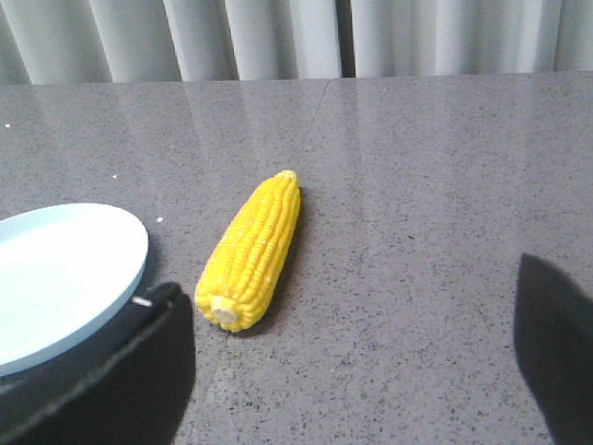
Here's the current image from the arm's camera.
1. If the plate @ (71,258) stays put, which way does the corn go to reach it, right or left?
left
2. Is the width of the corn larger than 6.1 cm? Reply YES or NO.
NO
